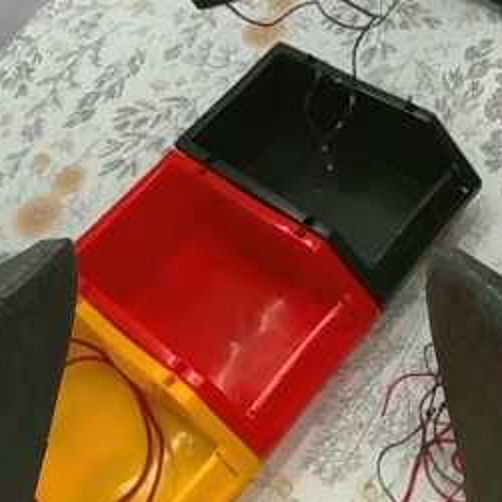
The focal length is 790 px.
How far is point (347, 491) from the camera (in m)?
0.48
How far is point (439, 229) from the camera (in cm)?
53.6
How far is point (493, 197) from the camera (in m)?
0.58
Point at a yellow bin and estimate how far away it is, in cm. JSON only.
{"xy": [95, 461], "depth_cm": 51.5}
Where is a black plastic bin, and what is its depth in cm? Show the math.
Location: (387, 185)
Opposite edges: (241, 82), (439, 234)
Size in the image = sqrt((439 - 241)**2 + (234 - 82)**2) = 250 px
Physical size ~ 18.2 cm
Distance from the camera = focal length * physical size / size in the image = 790 * 18.2 / 250 = 57.5 cm
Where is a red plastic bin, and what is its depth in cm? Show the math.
Location: (219, 285)
Opposite edges: (124, 197), (325, 379)
Size in the image = sqrt((325 - 124)**2 + (379 - 197)**2) = 271 px
Physical size ~ 18.3 cm
Distance from the camera = focal length * physical size / size in the image = 790 * 18.3 / 271 = 53.3 cm
